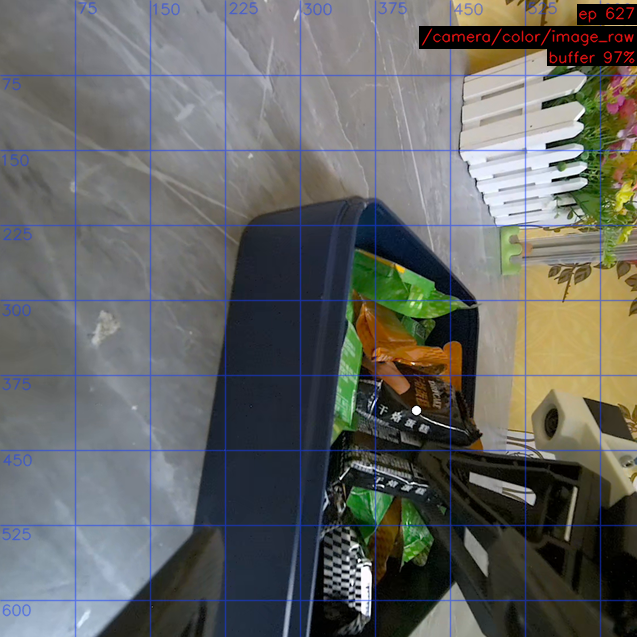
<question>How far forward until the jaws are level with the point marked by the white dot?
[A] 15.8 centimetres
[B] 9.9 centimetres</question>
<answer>B</answer>
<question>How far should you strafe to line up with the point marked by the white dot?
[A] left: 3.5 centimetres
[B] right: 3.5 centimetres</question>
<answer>B</answer>
